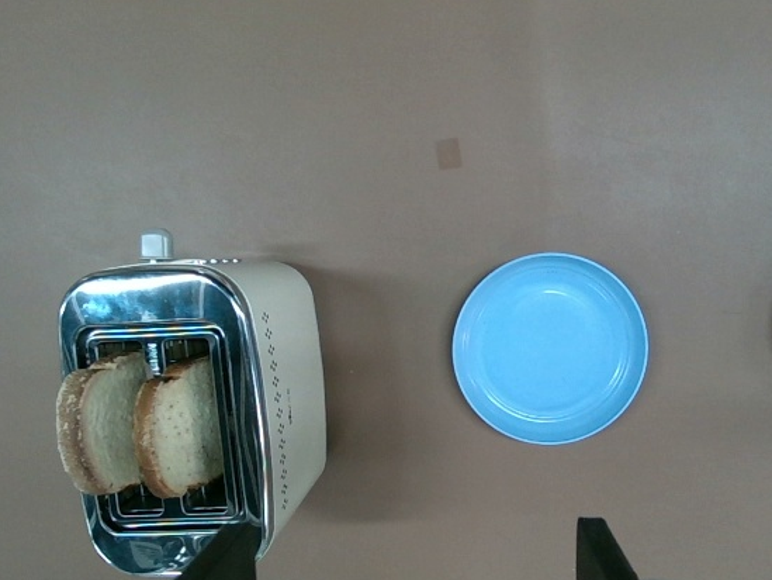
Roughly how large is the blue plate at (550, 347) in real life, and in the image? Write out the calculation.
True size: about 20.1 cm
Opposite edges: (452, 349), (648, 349)
Size in pixels = 648 - 452 = 196 px
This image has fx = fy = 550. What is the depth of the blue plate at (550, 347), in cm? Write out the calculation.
Depth = focal length * true size / size in pixels = 550 * 20.1 / 196 = 56.4 cm
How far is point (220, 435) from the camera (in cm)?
44.4
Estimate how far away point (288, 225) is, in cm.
57.4
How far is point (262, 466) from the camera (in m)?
0.424
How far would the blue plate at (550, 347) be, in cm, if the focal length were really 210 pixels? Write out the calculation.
Depth = focal length * true size / size in pixels = 210 * 20.1 / 196 = 21.5 cm
